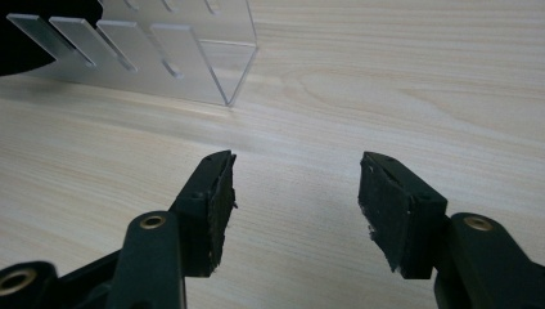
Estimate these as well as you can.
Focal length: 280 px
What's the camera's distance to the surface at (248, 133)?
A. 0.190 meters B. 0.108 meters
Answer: A. 0.190 meters
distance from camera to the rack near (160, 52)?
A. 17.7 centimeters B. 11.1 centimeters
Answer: A. 17.7 centimeters
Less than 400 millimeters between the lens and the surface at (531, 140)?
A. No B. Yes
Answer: B. Yes
